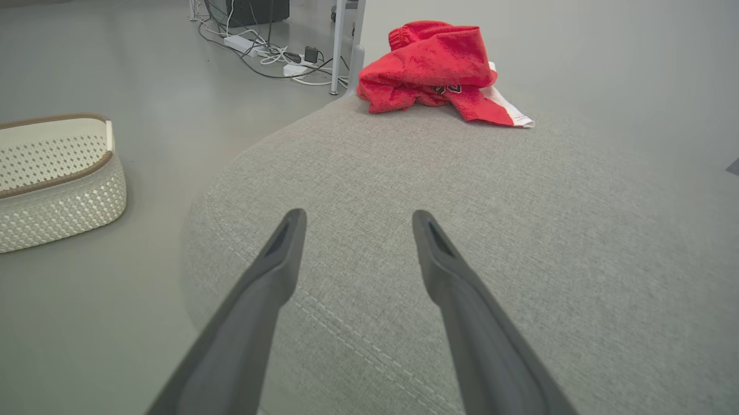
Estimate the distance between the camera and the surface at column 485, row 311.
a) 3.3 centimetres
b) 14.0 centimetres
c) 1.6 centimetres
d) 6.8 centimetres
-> d) 6.8 centimetres
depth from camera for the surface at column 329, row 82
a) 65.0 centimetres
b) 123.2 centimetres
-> b) 123.2 centimetres
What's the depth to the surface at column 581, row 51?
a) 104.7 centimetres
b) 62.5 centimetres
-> b) 62.5 centimetres
